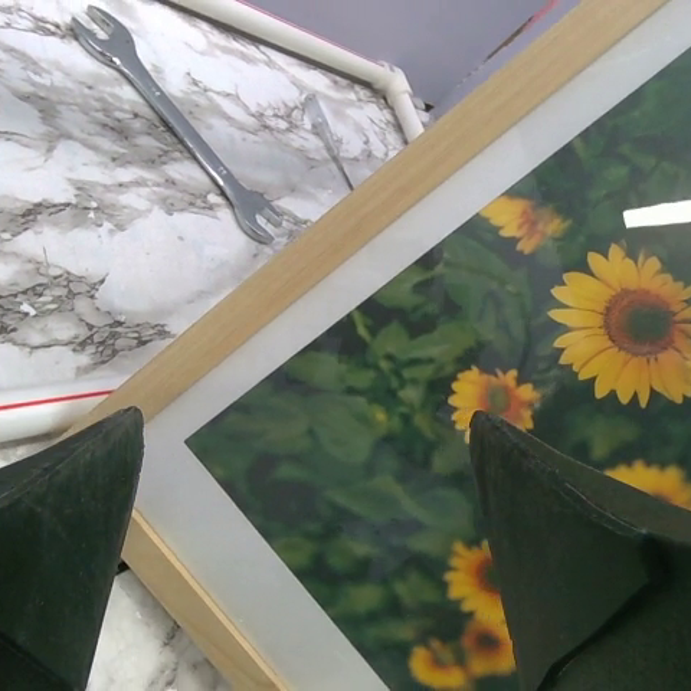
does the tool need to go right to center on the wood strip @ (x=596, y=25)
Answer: Yes.
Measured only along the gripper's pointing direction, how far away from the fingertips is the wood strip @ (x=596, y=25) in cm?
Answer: 16.0
